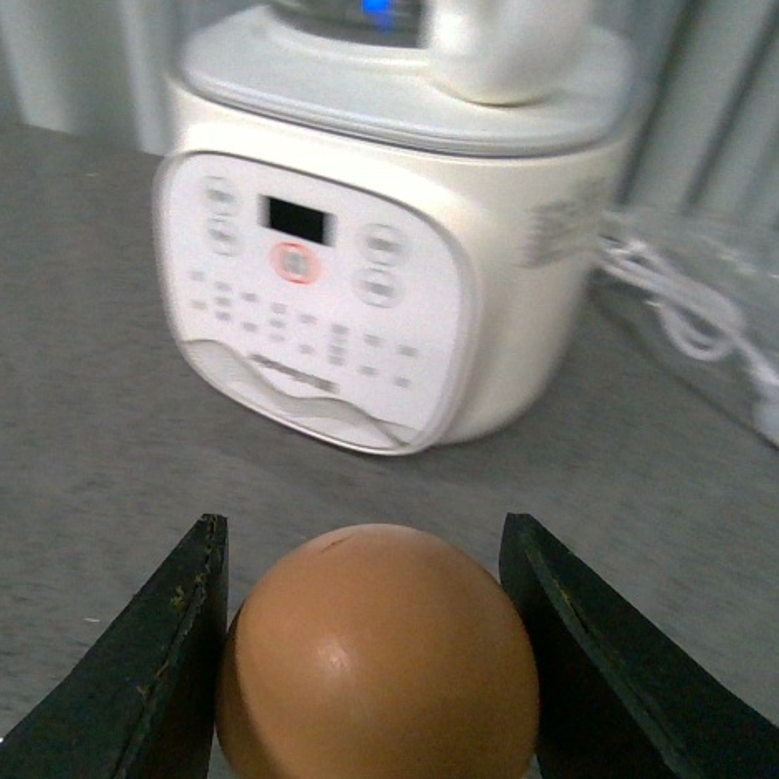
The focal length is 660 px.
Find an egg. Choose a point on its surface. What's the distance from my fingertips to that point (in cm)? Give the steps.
Where the fingertips would meet: pixel (348, 537), depth ≈ 10.0 cm
Egg: pixel (378, 662), depth ≈ 7.0 cm
Forward = object depth - fingertip depth = 7.0 - 10.0 = -3.0 cm
Right of the fingertips ≈ 0.1 cm
Down from the fingertips ≈ 0.7 cm
Total distance = √(forward² + right² + down²) = √((-3.0)² + 0.1² + 0.7²) = 3.1 cm
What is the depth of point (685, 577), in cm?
28.9
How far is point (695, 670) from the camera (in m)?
0.068
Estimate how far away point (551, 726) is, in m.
0.078
